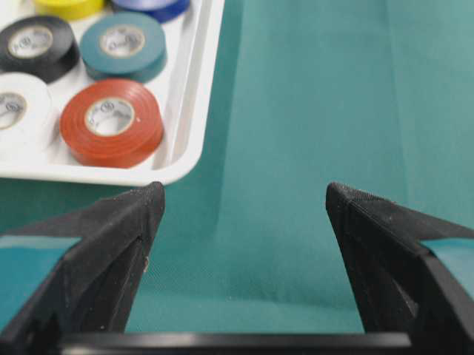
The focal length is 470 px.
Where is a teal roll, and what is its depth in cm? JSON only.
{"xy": [124, 46], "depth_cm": 40.4}
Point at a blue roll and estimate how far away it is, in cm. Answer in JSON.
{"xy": [164, 10], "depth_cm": 41.5}
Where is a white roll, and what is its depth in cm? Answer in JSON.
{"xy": [28, 117], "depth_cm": 34.7}
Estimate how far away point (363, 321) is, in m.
0.127
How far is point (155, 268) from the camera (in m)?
0.299
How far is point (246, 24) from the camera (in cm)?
42.8
